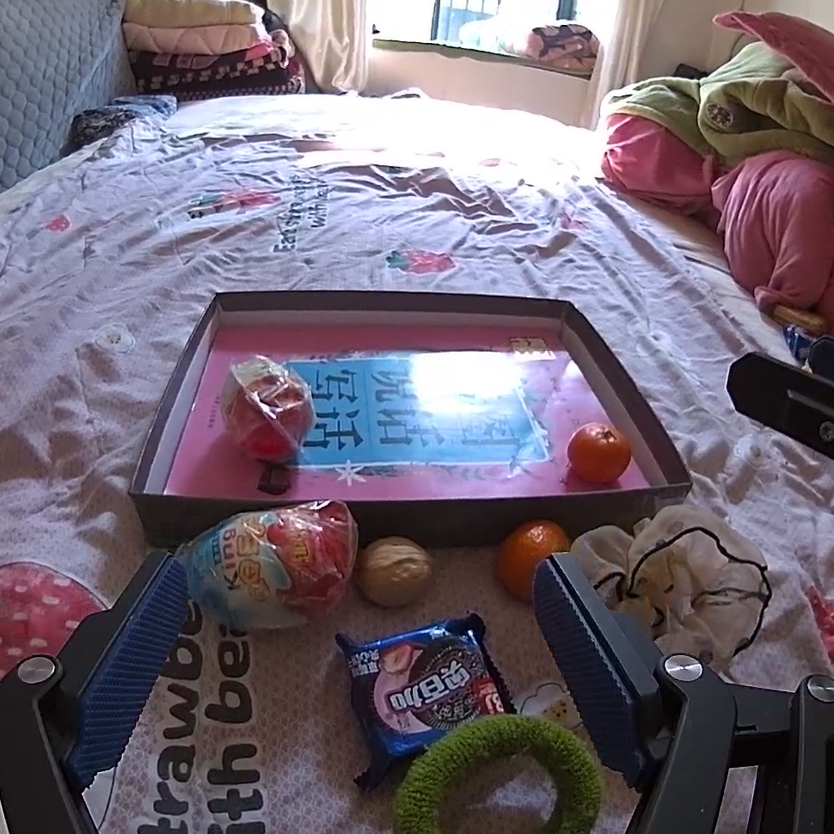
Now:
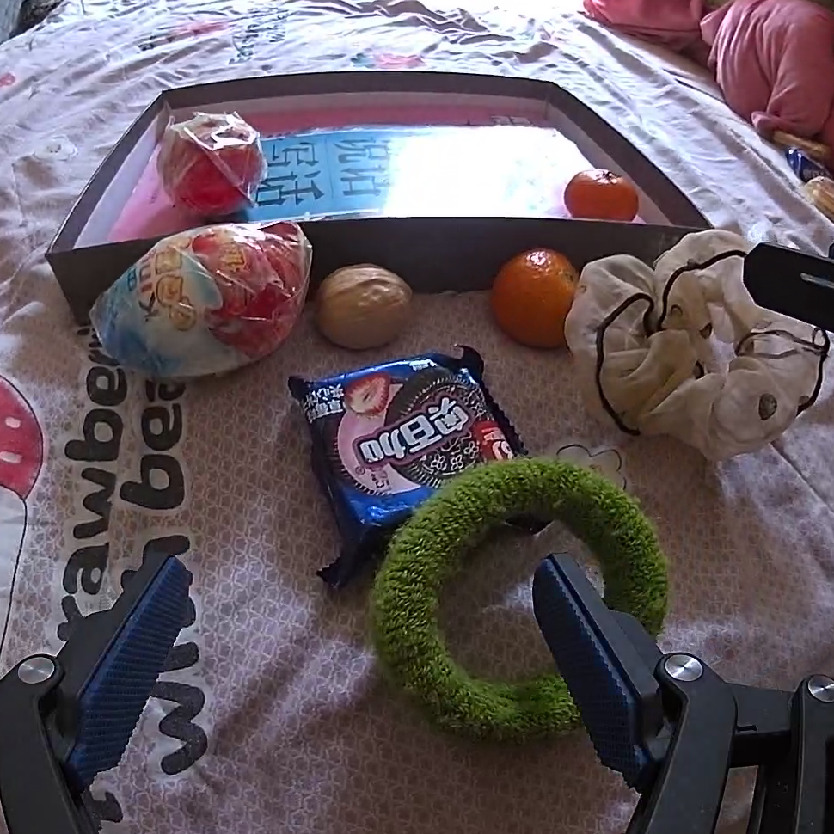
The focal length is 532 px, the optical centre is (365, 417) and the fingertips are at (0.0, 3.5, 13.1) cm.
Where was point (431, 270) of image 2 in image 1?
[450, 534]
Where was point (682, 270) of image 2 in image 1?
[650, 552]
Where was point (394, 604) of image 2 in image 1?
[409, 812]
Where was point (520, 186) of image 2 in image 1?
[532, 430]
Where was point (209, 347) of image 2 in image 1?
[277, 612]
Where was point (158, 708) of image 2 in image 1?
out of view
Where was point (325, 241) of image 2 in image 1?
[366, 514]
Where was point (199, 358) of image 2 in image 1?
[268, 617]
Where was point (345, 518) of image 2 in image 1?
[376, 745]
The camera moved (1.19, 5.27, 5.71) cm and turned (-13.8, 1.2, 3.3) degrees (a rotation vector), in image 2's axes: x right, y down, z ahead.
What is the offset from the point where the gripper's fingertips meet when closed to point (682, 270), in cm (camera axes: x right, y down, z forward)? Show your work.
In image 1: (650, 552)
Lens distortion: too large to triangulate
Estimated depth ≈ 15.7 cm
Right of the camera ≈ 11.1 cm
Down from the camera ≈ -5.2 cm
From the fingertips = (right, down, depth) − fingertips = (11.1, -5.2, 15.7) − (0.0, 3.5, 13.1) = (11.1, -8.7, 2.6) cm
Between the fingers? no
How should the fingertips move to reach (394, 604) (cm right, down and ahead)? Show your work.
In image 1: (409, 812)
Lens distortion: too large to triangulate
Estimated depth ≈ 11.2 cm
Right of the camera ≈ 0.6 cm
Down from the camera ≈ 4.1 cm
From the fingertips = (right, down, depth) − fingertips = (0.6, 4.1, 11.2) − (0.0, 3.5, 13.1) = (0.6, 0.6, -1.9) cm
Between the fingers? yes
